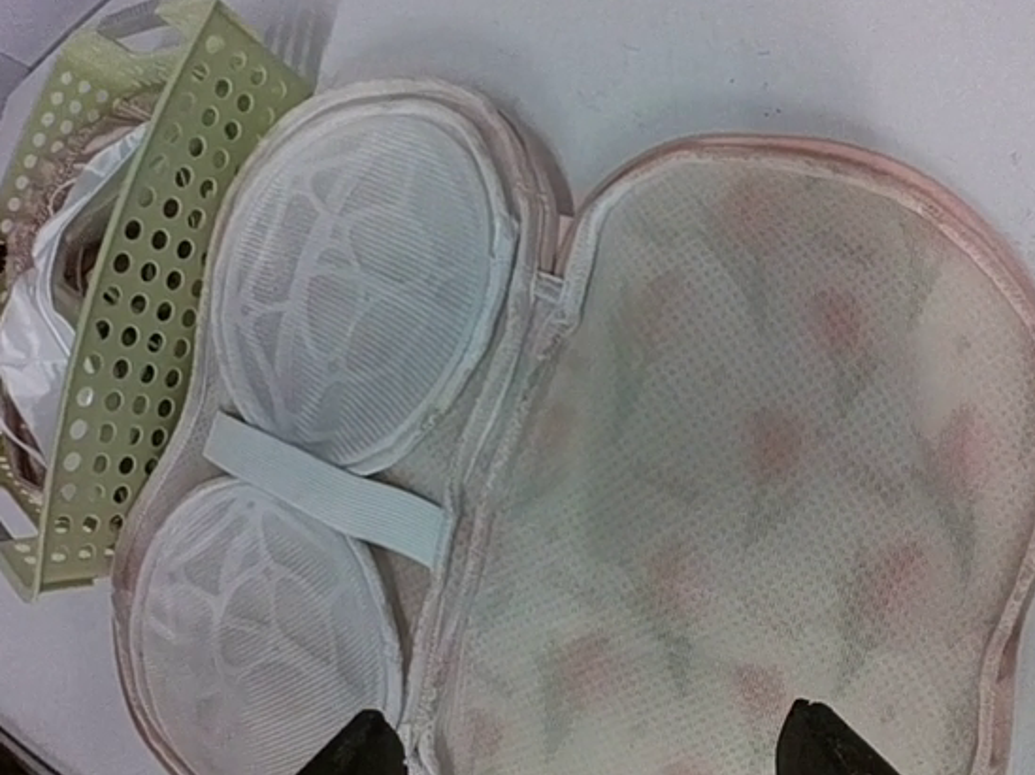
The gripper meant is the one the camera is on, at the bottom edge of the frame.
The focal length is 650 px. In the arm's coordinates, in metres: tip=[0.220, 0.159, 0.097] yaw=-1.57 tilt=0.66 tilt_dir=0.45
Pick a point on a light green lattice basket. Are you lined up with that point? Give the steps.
Light green lattice basket: at (223, 87)
Spot straight below the gripper: (704, 622)
Offset right in the picture ≈ -0.190 m
Offset up in the picture ≈ 0.220 m
Picture right, in the arm's axes = (cos(yaw), sin(yaw)) = (cos(-1.57), sin(-1.57)) = (0.001, -1.000)
Picture up, in the arm's axes = (-sin(yaw), cos(yaw)) = (1.000, 0.001)
Move = offset right × picture right + offset up × picture up = -0.190 × (0.001, -1.000) + 0.220 × (1.000, 0.001) = (0.220, 0.190) m
Goal = tip + move = (0.220, 0.159) + (0.220, 0.190) = (0.440, 0.349) m
Length of the move = √(0.220² + 0.190²) = 0.291 m
Lined up (within 0.02 m)? 0.291 ≥ 0.02, so no
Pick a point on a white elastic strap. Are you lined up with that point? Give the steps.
White elastic strap: at (374, 511)
Spot straight below the gripper: (704, 622)
Offset right in the picture ≈ -0.117 m
Offset up in the picture ≈ 0.036 m
Picture right, in the arm's axes = (cos(yaw), sin(yaw)) = (cos(-1.57), sin(-1.57)) = (0.001, -1.000)
Picture up, in the arm's axes = (-sin(yaw), cos(yaw)) = (1.000, 0.001)
Move = offset right × picture right + offset up × picture up = -0.117 × (0.001, -1.000) + 0.036 × (1.000, 0.001) = (0.036, 0.117) m
Goal = tip + move = (0.220, 0.159) + (0.036, 0.117) = (0.256, 0.276) m
Length of the move = √(0.036² + 0.117²) = 0.122 m
Lined up (within 0.02 m)? 0.122 ≥ 0.02, so no
